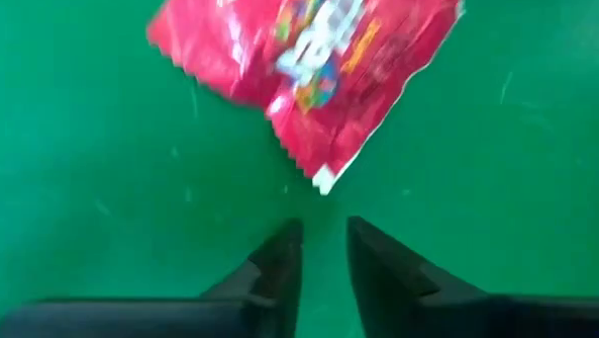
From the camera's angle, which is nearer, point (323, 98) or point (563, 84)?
point (323, 98)

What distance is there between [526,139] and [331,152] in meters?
0.100

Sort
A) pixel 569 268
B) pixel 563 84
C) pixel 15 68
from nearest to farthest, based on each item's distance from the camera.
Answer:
pixel 15 68
pixel 563 84
pixel 569 268

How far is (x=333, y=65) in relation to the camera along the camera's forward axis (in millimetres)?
103

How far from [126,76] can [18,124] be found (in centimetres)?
2.9

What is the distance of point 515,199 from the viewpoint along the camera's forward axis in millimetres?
151

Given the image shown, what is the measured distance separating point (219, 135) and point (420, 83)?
76mm

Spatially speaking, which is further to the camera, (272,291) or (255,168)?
(255,168)

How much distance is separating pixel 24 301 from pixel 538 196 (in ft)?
0.674

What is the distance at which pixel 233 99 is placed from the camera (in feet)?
0.324

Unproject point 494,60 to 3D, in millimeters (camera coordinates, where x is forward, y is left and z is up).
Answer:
(133, -79, 44)

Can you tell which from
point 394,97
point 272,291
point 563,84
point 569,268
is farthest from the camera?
point 569,268

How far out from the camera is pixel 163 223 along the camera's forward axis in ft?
0.328

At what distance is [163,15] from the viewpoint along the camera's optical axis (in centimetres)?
9.0

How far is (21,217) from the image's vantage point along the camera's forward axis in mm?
87

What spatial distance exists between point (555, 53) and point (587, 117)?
0.133ft

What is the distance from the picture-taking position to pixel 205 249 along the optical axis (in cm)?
10.5

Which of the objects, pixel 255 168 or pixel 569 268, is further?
pixel 569 268

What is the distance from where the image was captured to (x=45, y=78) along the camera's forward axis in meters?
0.084

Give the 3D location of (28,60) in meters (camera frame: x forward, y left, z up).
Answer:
(0.082, 0.069, 0.028)

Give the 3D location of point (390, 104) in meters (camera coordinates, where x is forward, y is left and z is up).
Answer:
(0.113, -0.031, 0.022)

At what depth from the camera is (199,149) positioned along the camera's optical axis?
0.328 feet
